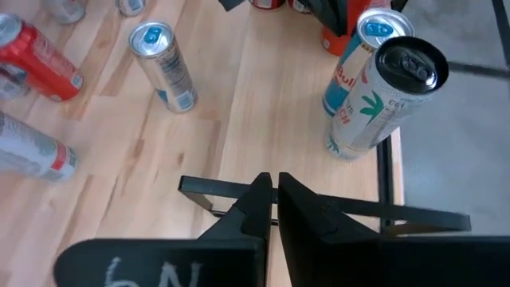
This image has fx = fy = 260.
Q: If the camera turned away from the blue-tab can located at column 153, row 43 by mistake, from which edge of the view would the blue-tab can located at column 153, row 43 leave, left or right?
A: Left
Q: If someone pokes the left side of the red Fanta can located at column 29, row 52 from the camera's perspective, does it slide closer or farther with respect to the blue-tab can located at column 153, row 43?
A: Closer
